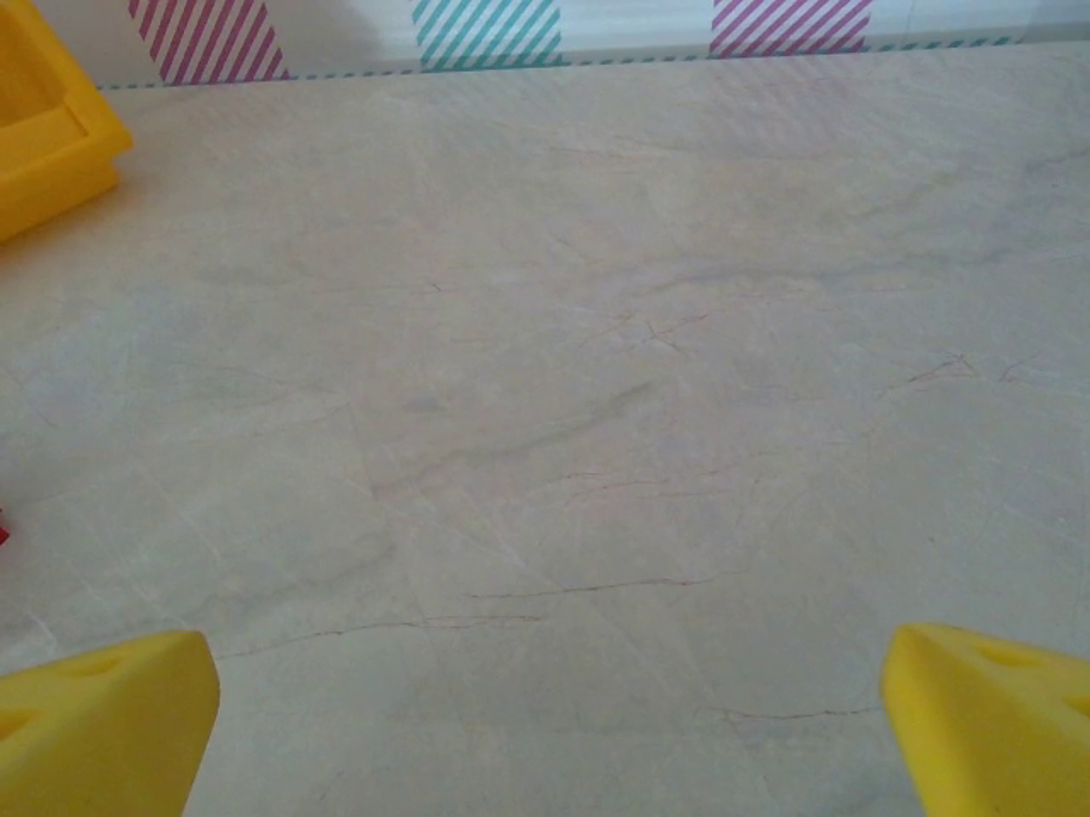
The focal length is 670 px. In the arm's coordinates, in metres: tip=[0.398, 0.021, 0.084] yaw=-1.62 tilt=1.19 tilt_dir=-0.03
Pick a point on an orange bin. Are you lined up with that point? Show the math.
Orange bin: pixel (43, 119)
Going straight down, the gripper lands at: (568, 788)
Error right in the image ~ -0.218 m
Error up in the image ~ 0.250 m
Image right, in the arm's axes = (cos(yaw), sin(yaw)) = (cos(-1.62), sin(-1.62)) = (-0.049, -0.999)
Image up, in the arm's axes = (-sin(yaw), cos(yaw)) = (0.999, -0.049)
Move = error right * image right + error up * image up = -0.218 * (-0.049, -0.999) + 0.250 * (0.999, -0.049) = (0.260, 0.206) m
Target = tip + move = (0.398, 0.021) + (0.260, 0.206) = (0.658, 0.227) m
Length of the move = sqrt(0.260**2 + 0.206**2) = 0.332 m
Lined up (within 0.02 m)? 0.332 >= 0.02, so no
